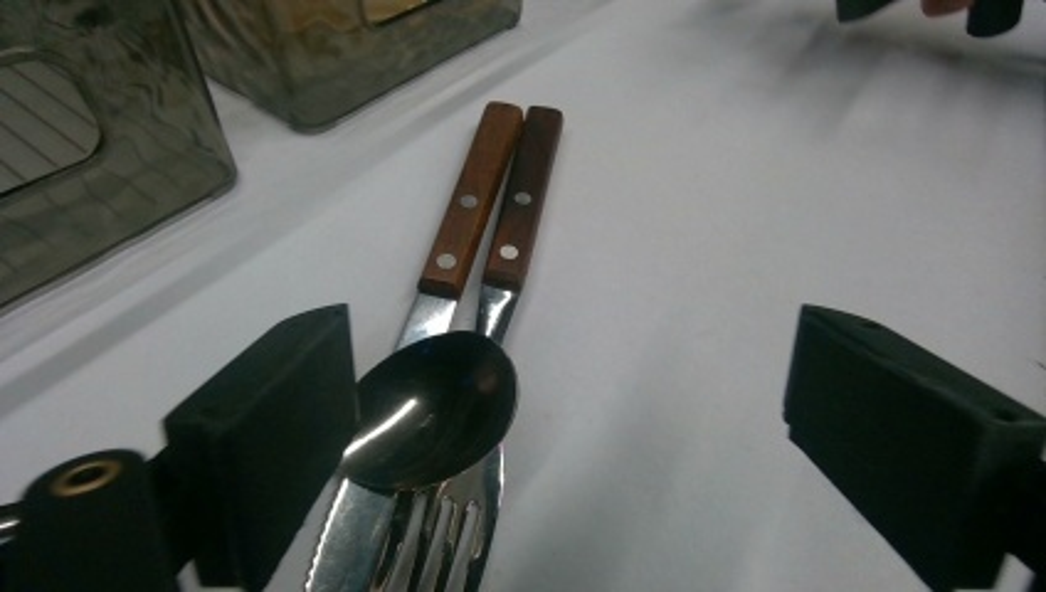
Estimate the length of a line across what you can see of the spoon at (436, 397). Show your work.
Real size ≈ 3.8 cm
Endpoints: (417, 487), (450, 333)
Apparent size = sqrt((450 - 417)^2 + (487 - 333)^2) = 157 px
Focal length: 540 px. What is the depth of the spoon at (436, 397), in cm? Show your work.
Distance from the camera = focal length * real size / apparent size = 540 * 3.8 / 157 = 13.1 cm
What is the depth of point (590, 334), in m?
0.17
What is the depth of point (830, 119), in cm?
26.8
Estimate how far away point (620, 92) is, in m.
0.26
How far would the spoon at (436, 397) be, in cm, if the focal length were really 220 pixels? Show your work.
Distance from the camera = focal length * real size / apparent size = 220 * 3.8 / 157 = 5.3 cm
